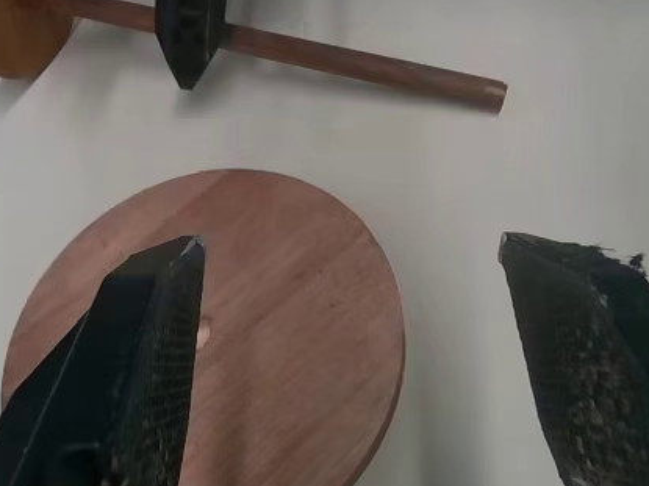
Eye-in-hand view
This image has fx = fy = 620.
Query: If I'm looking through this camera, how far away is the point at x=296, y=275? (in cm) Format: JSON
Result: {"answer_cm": 21.2}
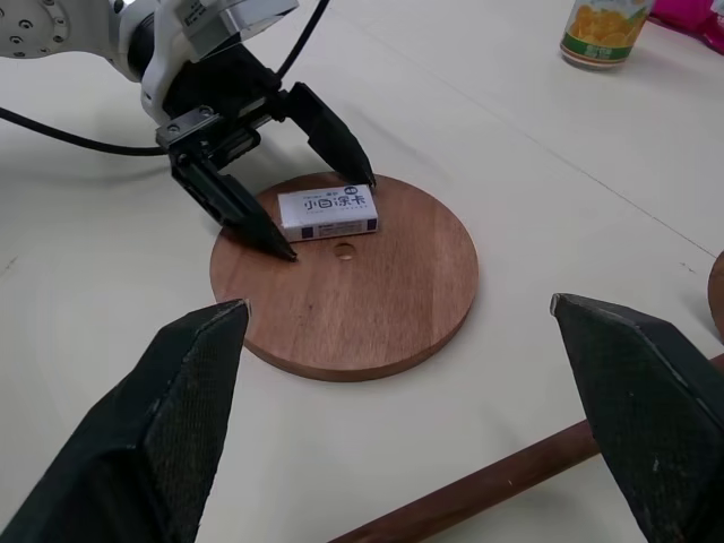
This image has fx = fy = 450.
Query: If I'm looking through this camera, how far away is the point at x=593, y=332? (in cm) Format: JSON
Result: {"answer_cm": 8.7}
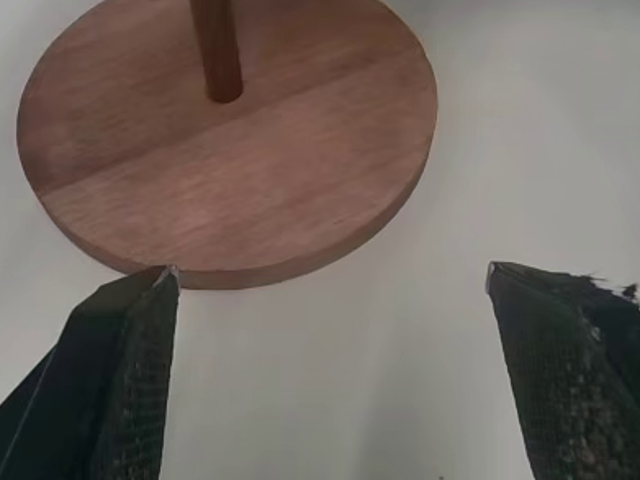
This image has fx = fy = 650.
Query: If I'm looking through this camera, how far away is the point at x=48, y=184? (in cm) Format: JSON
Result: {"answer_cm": 19.9}
